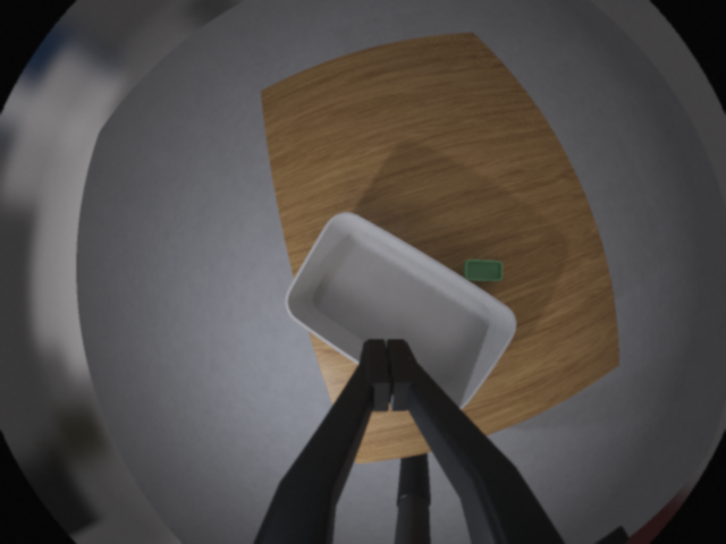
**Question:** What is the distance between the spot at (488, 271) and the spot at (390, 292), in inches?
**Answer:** ~8 in

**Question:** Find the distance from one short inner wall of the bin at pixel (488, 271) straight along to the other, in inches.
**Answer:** ~3 in

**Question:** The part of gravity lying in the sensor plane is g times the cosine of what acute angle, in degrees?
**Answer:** ~79 degrees

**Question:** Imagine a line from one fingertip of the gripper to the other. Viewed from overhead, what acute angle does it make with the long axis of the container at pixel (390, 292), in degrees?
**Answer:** ~32 degrees

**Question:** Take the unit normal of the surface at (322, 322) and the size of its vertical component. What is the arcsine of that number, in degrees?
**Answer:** ~0 degrees

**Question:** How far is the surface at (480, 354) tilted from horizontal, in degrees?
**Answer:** ~90 degrees

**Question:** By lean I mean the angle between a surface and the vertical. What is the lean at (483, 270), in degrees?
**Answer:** ~90 degrees

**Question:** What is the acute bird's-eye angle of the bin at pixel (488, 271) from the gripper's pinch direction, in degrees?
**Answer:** ~2 degrees

